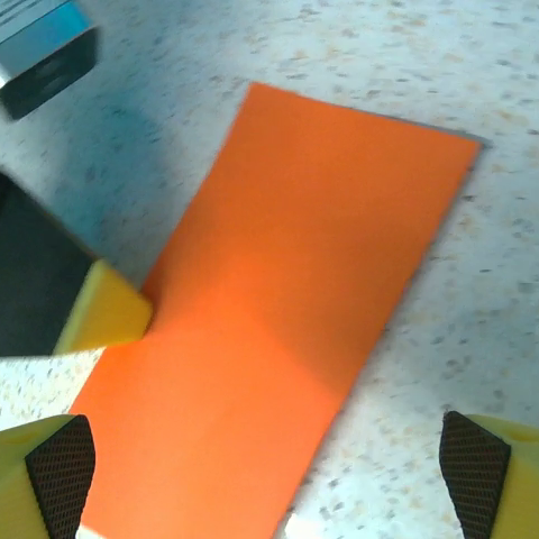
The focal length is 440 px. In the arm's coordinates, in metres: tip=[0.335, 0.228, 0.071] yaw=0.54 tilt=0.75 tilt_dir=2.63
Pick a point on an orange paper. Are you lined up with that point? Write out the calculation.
Orange paper: at (280, 275)
Where the gripper would land if lowered straight down: (344, 404)
Error right in the image ≈ -0.022 m
Error up in the image ≈ 0.046 m
Image right, in the arm's axes = (cos(yaw), sin(yaw)) = (cos(0.54), sin(0.54)) = (0.858, 0.514)
Image up, in the arm's axes = (-sin(yaw), cos(yaw)) = (-0.514, 0.858)
Move = error right × image right + error up × image up = -0.022 × (0.858, 0.514) + 0.046 × (-0.514, 0.858) = (-0.043, 0.028) m
Target = tip + move = (0.335, 0.228) + (-0.043, 0.028) = (0.292, 0.256) m
Distance to move = √((-0.043)² + 0.028²) = 0.051 m
Lined up (within 0.02 m)? 0.051 ≥ 0.02, so no
